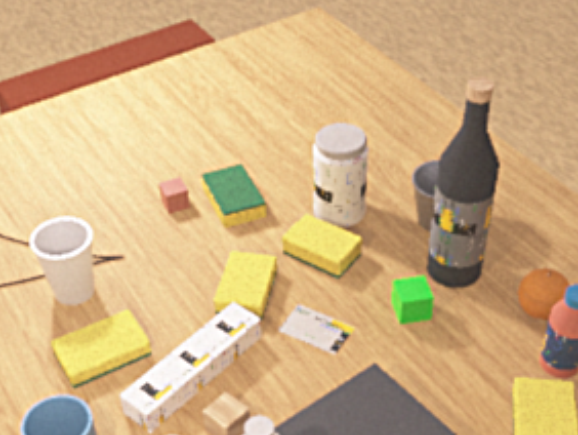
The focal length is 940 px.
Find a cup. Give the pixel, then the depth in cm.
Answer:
(70,269), 122.6 cm

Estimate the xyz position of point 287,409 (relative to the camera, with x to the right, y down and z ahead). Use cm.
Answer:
(-0.1, 23.3, 113.5)

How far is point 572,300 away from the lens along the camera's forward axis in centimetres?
109.4

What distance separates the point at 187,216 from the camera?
1.413 metres

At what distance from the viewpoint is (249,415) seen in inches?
43.20

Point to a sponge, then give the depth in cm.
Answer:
(234, 195), 140.1 cm

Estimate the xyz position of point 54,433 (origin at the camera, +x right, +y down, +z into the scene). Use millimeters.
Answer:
(-267, 246, 1060)

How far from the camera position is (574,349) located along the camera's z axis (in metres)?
1.129

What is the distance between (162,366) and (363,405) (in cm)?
25.1

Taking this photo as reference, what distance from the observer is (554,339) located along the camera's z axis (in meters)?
1.132

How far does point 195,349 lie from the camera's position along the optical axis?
116.4cm

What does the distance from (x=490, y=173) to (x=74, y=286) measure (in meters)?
0.559

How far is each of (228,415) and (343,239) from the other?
1.126 ft

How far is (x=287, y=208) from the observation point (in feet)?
4.669

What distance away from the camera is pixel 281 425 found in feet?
3.501
